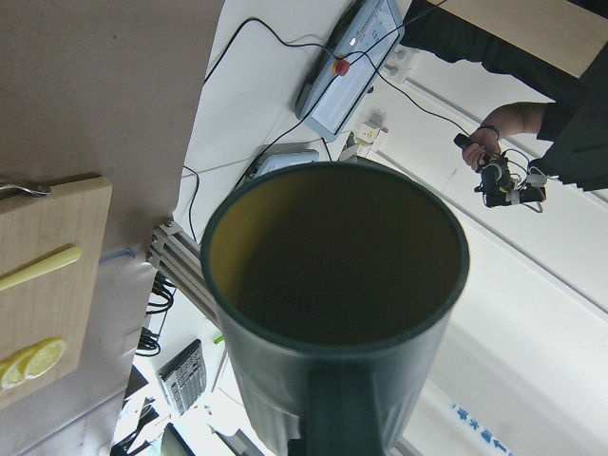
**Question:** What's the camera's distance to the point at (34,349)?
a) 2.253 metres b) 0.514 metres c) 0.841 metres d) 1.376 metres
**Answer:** b

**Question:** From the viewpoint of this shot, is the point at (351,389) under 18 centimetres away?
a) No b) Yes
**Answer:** b

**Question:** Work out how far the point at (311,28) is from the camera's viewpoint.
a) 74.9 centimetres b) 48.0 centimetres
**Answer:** a

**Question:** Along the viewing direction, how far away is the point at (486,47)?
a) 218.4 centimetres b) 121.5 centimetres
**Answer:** b

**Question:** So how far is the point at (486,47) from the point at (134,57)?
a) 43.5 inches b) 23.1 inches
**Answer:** a

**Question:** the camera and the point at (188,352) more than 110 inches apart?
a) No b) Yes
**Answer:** a

